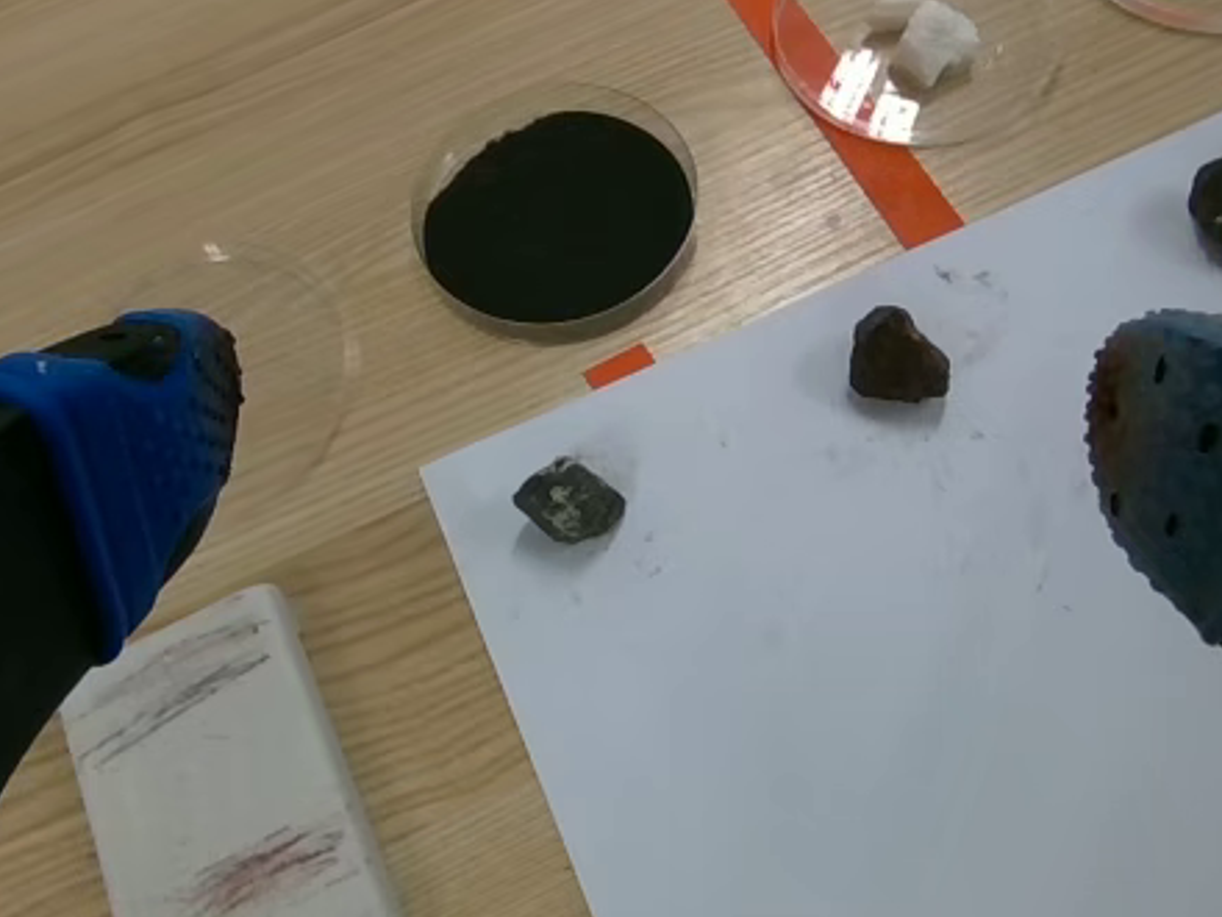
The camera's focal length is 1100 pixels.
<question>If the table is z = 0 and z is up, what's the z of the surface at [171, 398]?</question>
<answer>7.7 in.</answer>
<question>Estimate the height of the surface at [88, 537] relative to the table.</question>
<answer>7.9 in.</answer>
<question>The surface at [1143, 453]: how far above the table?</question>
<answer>7.2 in.</answer>
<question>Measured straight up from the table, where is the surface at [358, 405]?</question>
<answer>0.0 in.</answer>
